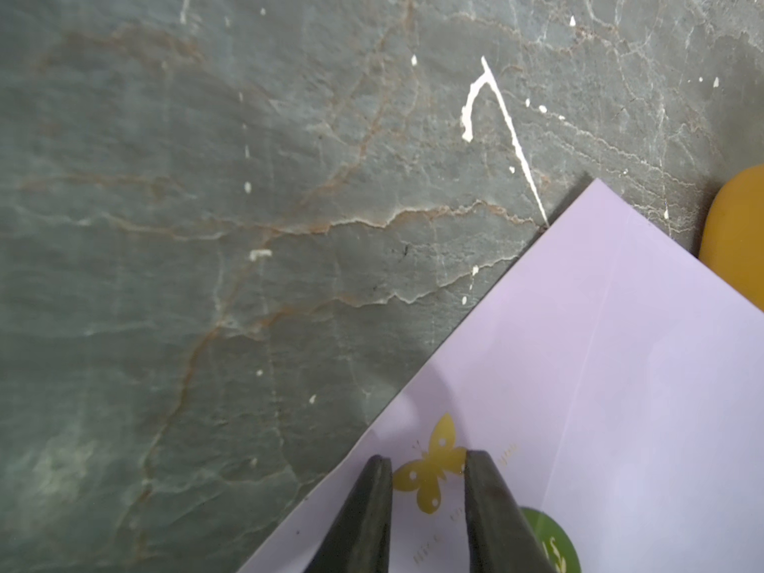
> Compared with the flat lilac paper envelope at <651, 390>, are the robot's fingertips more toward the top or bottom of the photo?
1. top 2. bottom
2.
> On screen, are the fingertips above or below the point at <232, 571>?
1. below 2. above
2.
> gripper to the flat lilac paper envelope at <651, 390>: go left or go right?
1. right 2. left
1.
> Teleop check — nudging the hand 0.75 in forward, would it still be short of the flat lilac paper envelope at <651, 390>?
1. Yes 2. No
1.
